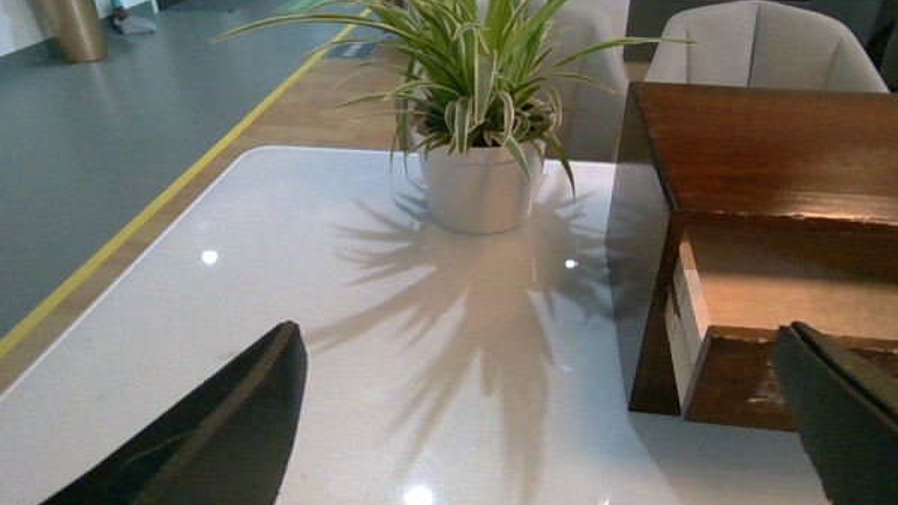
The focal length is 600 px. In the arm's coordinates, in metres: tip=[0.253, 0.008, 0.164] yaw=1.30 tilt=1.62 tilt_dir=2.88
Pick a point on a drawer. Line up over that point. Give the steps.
Drawer: at (748, 373)
Spot straight below the gripper: below the image
Offset right in the image ≈ 0.145 m
Offset up in the image ≈ 0.173 m
Image right, in the arm's axes = (cos(yaw), sin(yaw)) = (cos(1.30), sin(1.30)) = (0.267, 0.964)
Image up, in the arm's axes = (-sin(yaw), cos(yaw)) = (-0.964, 0.267)
Move = offset right × image right + offset up × image up = 0.145 × (0.267, 0.964) + 0.173 × (-0.964, 0.267) = (-0.128, 0.186) m
Goal = tip + move = (0.253, 0.008) + (-0.128, 0.186) = (0.125, 0.194) m
Length of the move = √((-0.128)² + 0.186²) = 0.226 m
Lined up already (within 0.02 m)? 0.226 ≥ 0.02, so no
